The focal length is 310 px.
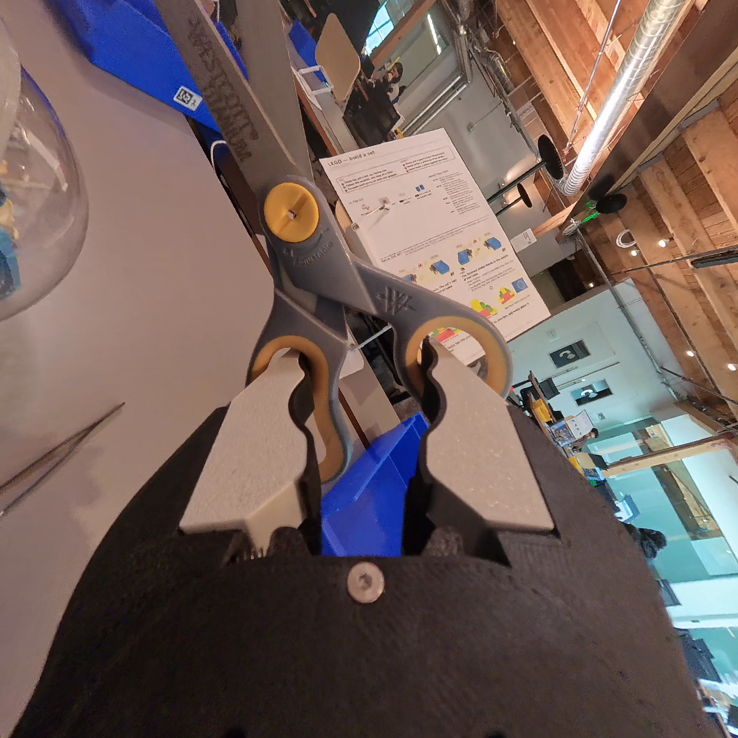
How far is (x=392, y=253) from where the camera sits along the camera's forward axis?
0.544 metres

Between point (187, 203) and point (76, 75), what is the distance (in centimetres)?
18.9

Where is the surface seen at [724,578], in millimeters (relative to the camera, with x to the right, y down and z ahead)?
(5623, 3308, 4894)

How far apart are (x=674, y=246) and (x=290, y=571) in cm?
707.8

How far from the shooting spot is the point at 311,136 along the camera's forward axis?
6.121ft

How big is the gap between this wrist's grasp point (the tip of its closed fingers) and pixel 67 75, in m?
0.598

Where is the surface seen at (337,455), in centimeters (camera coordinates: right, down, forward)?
(-1.3, 3.6, 13.0)

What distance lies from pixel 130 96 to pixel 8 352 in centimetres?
48.2

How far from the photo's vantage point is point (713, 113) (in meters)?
3.048

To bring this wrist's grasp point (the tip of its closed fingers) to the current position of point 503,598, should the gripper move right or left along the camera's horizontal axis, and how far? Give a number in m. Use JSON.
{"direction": "right", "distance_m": 0.020}

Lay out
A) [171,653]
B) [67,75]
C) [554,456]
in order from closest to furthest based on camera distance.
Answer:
[171,653], [554,456], [67,75]

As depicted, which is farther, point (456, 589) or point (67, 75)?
point (67, 75)

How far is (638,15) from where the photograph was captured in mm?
3075

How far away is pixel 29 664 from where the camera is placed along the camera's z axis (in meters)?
0.192

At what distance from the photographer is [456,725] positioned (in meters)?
0.037

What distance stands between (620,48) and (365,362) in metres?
5.035

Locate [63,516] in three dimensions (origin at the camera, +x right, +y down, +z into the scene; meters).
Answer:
(-0.228, 0.110, 0.231)

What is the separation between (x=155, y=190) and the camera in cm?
44.0

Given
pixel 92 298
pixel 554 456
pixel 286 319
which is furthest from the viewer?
pixel 92 298

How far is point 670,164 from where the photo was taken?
13.260 feet

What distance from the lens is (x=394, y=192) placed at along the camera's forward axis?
22.25 inches

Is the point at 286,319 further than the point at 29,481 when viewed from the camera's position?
No

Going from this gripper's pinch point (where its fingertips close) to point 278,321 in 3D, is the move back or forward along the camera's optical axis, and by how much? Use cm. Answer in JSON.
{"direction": "back", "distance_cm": 3.9}

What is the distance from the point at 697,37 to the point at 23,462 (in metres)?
3.046

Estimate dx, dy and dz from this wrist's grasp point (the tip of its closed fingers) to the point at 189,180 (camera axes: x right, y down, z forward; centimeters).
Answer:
(-29.5, -29.4, 35.6)

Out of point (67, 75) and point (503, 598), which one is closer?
point (503, 598)

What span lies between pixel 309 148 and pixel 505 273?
2.015m
